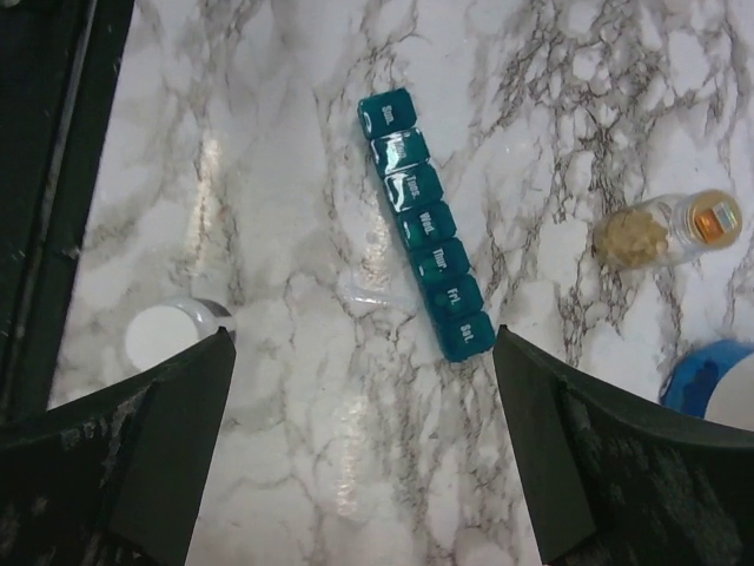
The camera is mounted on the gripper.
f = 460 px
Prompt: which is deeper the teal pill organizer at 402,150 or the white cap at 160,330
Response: the teal pill organizer

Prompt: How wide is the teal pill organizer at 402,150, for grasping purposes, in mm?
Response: 27 mm

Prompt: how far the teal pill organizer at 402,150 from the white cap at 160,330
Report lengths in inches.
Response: 8.0 in

